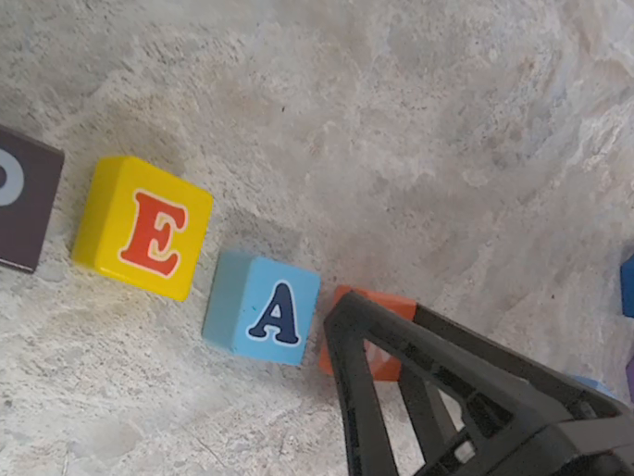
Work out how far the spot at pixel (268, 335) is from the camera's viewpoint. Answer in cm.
That's 18.9cm.
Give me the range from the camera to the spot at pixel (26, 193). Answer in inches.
Estimated at 5.5in.
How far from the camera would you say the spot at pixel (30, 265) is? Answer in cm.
I'd estimate 14.1cm.
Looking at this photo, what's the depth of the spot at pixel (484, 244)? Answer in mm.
Somewhere near 283mm.
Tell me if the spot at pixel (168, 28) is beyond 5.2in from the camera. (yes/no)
yes
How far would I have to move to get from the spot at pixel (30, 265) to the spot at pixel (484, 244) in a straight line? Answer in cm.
Approximately 19.9cm.
